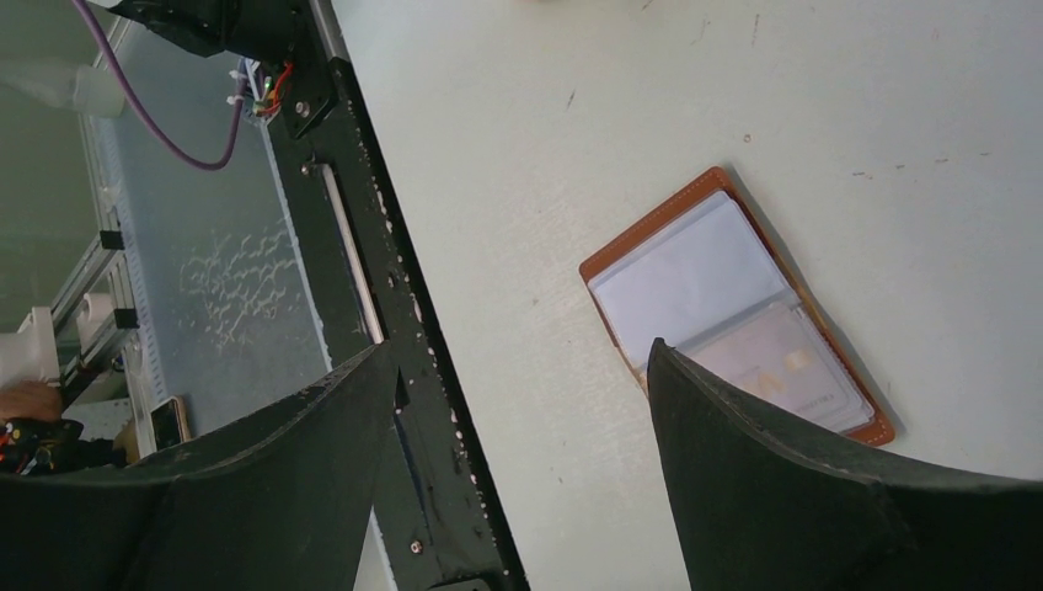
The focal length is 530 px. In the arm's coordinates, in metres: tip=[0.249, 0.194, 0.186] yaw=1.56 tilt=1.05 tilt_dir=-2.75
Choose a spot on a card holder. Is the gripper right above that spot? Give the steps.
Card holder: pixel (693, 283)
Spot straight below the gripper: (692, 334)
Error right in the image ≈ 0.001 m
Error up in the image ≈ 0.027 m
Image right, in the arm's axes = (cos(yaw), sin(yaw)) = (cos(1.56), sin(1.56)) = (0.011, 1.000)
Image up, in the arm's axes = (-sin(yaw), cos(yaw)) = (-1.000, 0.011)
Move = error right · image right + error up · image up = 0.001 · (0.011, 1.000) + 0.027 · (-1.000, 0.011) = (-0.027, 0.001) m
Target = tip + move = (0.249, 0.194) + (-0.027, 0.001) = (0.222, 0.195) m
Distance to move = √((-0.027)² + 0.001²) = 0.027 m
Lined up (within 0.02 m)? 0.027 ≥ 0.02, so no
